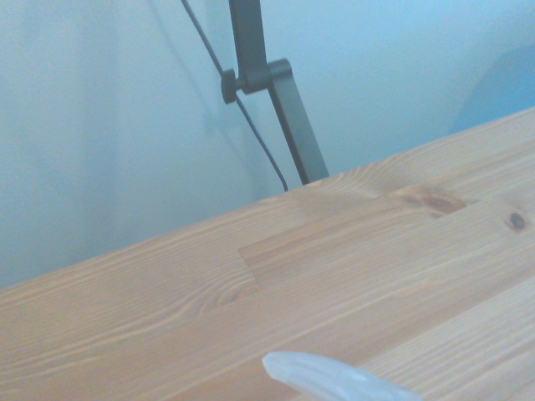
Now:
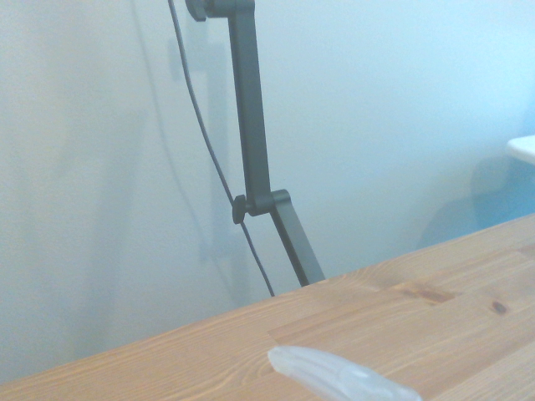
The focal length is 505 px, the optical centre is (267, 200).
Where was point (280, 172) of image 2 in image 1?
[294, 30]
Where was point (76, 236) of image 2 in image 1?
[62, 111]
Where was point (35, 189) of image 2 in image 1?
[6, 63]
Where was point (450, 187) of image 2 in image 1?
[507, 37]
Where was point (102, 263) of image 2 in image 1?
[96, 139]
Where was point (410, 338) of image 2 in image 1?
[399, 261]
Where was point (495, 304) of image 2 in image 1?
[513, 217]
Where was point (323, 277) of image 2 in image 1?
[326, 168]
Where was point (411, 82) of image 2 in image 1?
out of view
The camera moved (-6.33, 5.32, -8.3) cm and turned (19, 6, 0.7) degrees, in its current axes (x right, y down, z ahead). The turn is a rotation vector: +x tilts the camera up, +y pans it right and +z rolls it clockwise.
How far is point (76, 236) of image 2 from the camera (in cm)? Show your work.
In image 1: (62, 111)
Lens distortion: small
Without the rotation = (62, 111) rotated by (-19, -6, -0.7) degrees = (-2, 283)
Disparity in x = -2 - 76 = -78 px
Pixels from centre = -2 - 267 = -269 px
Depth = (focal length · move right - pixels from centre · move ahead) / disparity = (505 · (-6.33) - (-269) · (-8.3)) / (-78) = (-3196.65 - 2232.7) / (-78) = -5429.35 / (-78) = 69.6 cm
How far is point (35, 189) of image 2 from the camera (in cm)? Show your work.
In image 1: (6, 63)
Lens distortion: small
Without the rotation = (6, 63) rotated by (-19, -6, -0.7) degrees = (-56, 234)
Disparity in x = -56 - 35 = -91 px
Pixels from centre = -56 - 267 = -323 px
Depth = (focal length · move right - pixels from centre · move ahead) / disparity = (505 · (-6.33) - (-323) · (-8.3)) / (-91) = (-3196.65 - 2680.9) / (-91) = -5877.55 / (-91) = 64.6 cm
